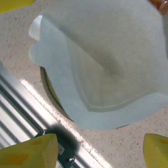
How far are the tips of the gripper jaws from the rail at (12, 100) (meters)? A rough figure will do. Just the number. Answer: 0.30
